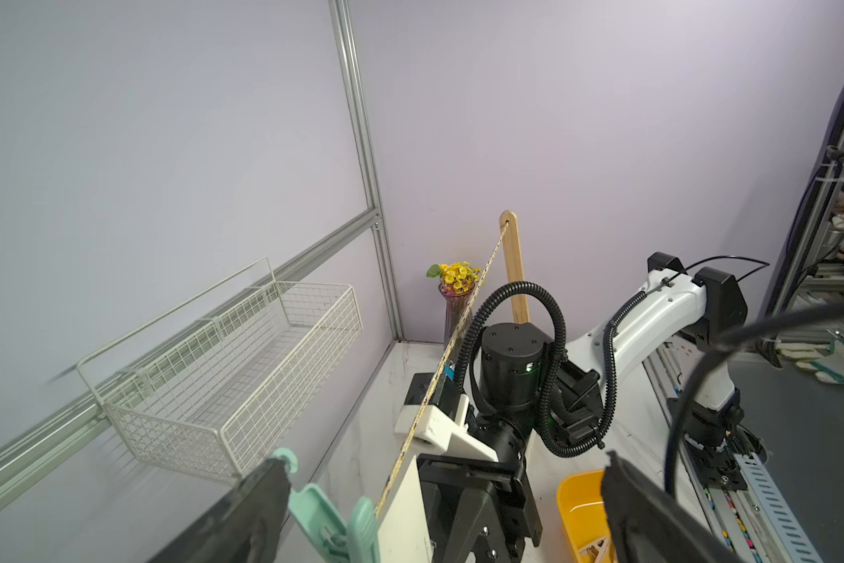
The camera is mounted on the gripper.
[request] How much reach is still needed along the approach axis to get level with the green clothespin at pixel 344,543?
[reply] 1.6 cm.
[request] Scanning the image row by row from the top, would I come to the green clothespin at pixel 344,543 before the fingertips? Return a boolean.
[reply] False.
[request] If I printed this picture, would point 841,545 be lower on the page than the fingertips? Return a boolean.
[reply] True.
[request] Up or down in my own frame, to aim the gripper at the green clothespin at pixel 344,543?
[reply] Down.
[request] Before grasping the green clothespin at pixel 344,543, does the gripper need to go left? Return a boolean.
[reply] True
